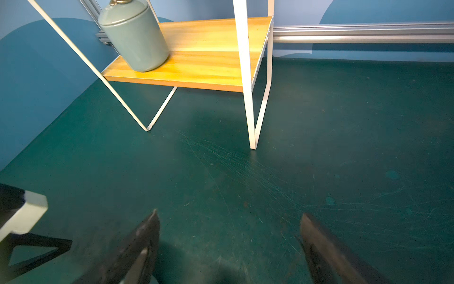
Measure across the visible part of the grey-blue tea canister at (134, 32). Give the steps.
Real size: about 7.5 cm
Endpoints: (114, 47), (155, 18)
Size in pixels = sqrt((155 - 114)^2 + (47 - 18)^2) = 50 px
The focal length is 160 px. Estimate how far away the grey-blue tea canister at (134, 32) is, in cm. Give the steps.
Distance = focal length * real size / size in pixels = 160 * 7.5 / 50 = 24.0 cm
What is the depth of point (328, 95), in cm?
39.5
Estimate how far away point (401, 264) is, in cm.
21.7
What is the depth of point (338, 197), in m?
0.272
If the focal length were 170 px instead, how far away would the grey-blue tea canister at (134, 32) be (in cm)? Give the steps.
Distance = focal length * real size / size in pixels = 170 * 7.5 / 50 = 25.5 cm
